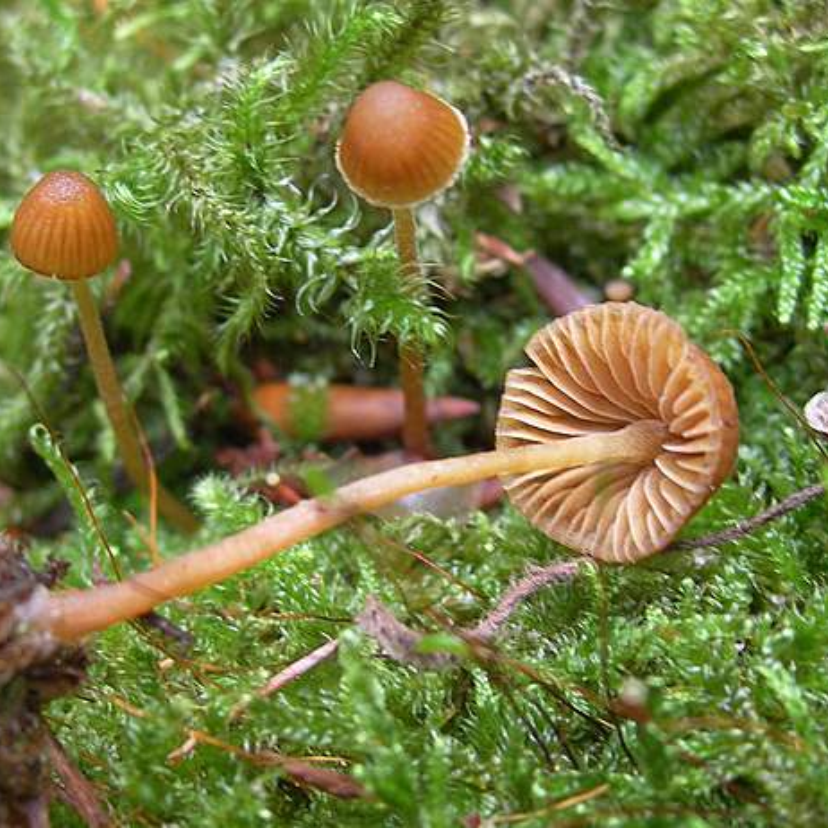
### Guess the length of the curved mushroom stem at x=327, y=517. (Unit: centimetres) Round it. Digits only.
4

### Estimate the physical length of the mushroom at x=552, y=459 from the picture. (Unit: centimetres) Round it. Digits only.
4

